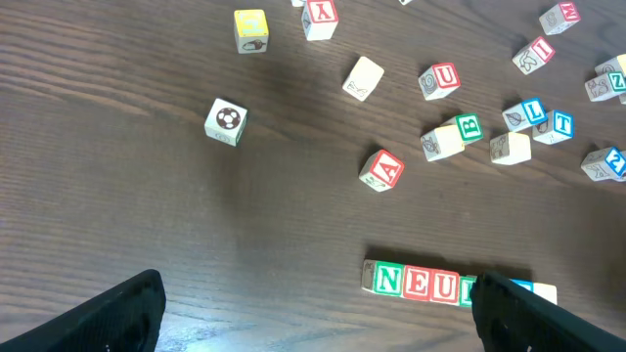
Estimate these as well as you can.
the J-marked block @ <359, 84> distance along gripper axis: 10.9 in
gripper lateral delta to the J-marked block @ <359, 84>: right: 1.9 in
